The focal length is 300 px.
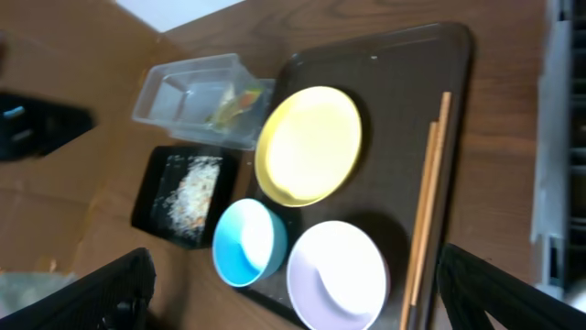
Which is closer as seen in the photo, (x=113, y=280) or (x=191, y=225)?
(x=113, y=280)

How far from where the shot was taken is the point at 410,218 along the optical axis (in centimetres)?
33.0

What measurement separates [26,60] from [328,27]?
79.2 centimetres

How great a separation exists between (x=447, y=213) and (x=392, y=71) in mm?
198

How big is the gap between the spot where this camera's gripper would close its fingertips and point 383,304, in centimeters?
22.5

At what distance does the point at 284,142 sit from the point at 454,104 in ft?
0.810

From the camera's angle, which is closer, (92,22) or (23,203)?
(23,203)

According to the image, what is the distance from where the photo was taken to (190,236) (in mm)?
558

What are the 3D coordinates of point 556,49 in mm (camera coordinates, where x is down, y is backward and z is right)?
(-81, -211, 190)

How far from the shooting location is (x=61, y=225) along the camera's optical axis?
0.851m

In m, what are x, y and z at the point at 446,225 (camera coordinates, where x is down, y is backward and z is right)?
(0.065, -0.309, 0.163)

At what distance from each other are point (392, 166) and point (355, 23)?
252 mm

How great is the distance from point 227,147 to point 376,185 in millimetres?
310

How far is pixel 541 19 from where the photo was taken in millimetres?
311

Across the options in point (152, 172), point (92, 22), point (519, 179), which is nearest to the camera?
point (519, 179)

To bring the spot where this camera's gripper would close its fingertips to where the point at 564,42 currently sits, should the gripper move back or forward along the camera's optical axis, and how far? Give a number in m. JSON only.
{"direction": "forward", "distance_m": 0.114}

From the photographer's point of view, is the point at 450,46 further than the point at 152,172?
No

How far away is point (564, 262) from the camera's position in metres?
0.189

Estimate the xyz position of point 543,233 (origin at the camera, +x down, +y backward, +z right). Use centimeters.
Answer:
(4.5, -18.9, 16.2)

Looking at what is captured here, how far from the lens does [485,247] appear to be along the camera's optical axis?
282 millimetres

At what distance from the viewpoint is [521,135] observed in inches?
11.48

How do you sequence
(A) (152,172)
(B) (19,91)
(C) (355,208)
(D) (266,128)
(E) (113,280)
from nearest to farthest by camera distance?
(E) (113,280) < (C) (355,208) < (D) (266,128) < (A) (152,172) < (B) (19,91)

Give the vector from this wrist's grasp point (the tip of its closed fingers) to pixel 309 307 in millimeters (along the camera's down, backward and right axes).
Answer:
(129, -243, 23)

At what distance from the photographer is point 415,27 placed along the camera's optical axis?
0.384 m

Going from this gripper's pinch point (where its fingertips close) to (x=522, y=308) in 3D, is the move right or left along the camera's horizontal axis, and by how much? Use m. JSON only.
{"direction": "right", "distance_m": 0.049}

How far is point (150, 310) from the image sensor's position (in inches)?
22.49

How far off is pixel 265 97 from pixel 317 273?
316mm
